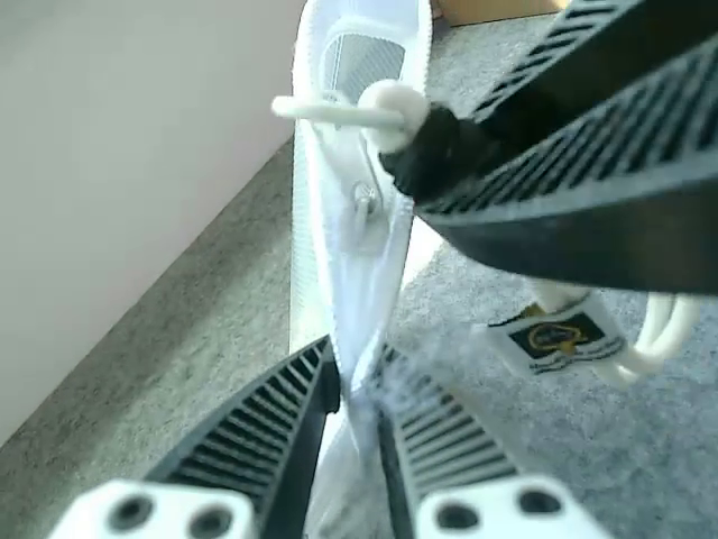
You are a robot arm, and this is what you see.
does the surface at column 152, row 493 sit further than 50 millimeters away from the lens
Yes
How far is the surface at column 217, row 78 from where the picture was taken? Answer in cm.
Roughly 48.4 centimeters.
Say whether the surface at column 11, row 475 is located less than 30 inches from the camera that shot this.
Yes
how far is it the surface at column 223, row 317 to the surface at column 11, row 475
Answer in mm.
About 208 millimeters apart.
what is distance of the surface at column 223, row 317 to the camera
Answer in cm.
Close to 40.5 centimeters.
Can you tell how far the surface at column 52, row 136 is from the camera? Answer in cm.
Looks like 40.3 centimeters.
